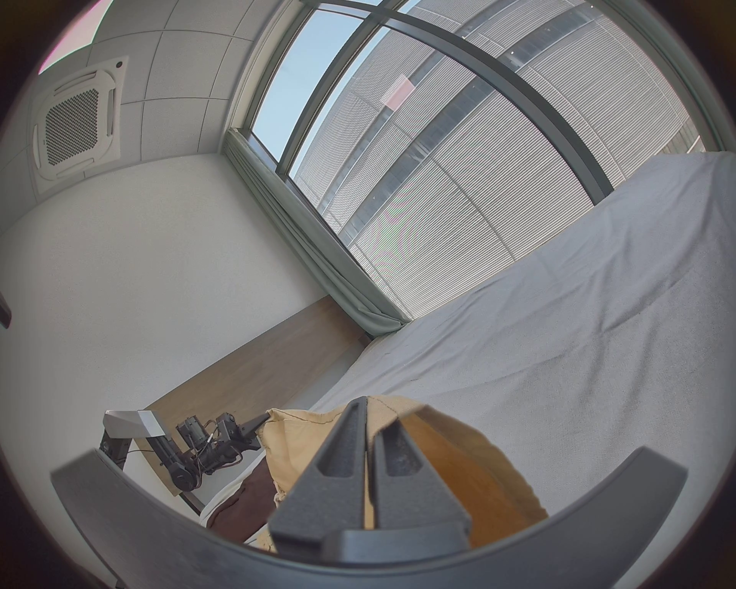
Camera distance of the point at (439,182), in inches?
36.5

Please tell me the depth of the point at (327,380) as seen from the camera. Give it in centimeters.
109.7

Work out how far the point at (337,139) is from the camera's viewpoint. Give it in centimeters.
113.1

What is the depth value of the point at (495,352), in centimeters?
38.6

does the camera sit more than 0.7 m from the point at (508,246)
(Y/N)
Y

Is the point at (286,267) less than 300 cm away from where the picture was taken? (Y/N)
Y

